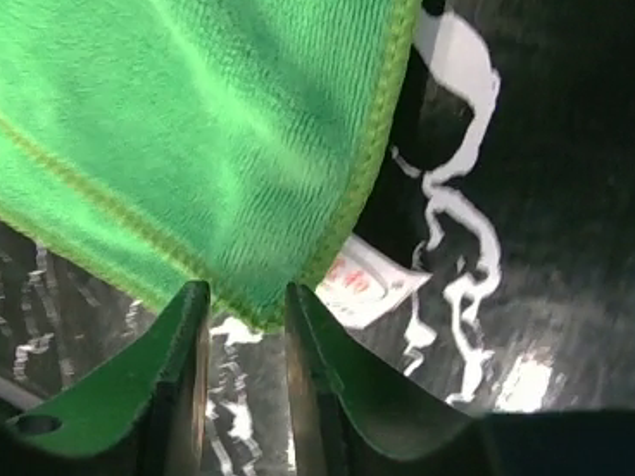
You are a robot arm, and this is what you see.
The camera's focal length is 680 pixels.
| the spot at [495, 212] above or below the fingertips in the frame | above |
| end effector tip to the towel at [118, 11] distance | 7 cm |
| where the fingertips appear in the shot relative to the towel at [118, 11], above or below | below |
